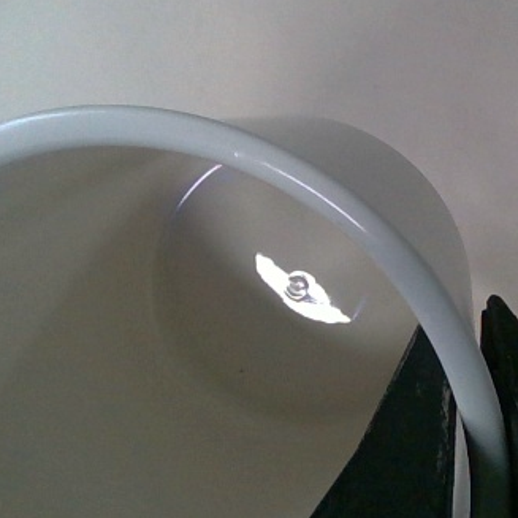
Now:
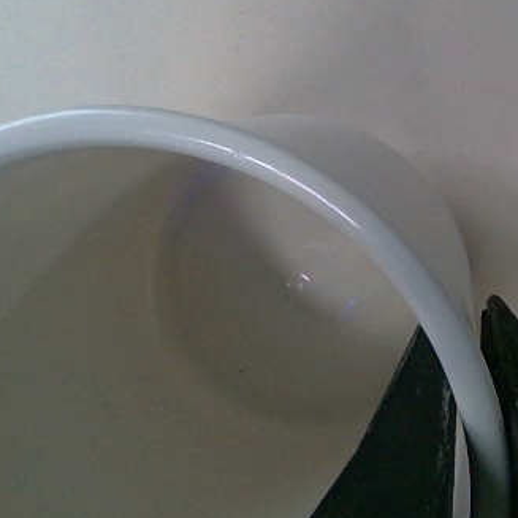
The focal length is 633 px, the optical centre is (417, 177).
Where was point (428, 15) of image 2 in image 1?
[344, 36]
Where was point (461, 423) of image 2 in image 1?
on the gripper
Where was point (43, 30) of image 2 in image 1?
[51, 107]
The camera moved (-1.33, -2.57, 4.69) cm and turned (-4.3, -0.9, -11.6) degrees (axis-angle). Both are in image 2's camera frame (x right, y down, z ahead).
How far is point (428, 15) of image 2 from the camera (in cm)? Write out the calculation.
In image 1: (344, 36)
Lens distortion: small
Corrected for the turn = (344, 36) rotated by (4.3, 0.9, 11.6) degrees = (388, -25)
Parallax in x = 388 - 428 = -40 px
Pixels from centre = 388 - 417 = -29 px
Depth = (focal length * move right - pixels from centre * move ahead) / parallax = (633 * (-1.33) - (-29) * 4.69) / (-40) = (-841.89 - (-136.01)) / (-40) = -705.88 / (-40) = 17.6 cm
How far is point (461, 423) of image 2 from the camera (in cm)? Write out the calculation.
In image 1: it moves with the camera, so can't triangulate
Depth: about 7.4 cm
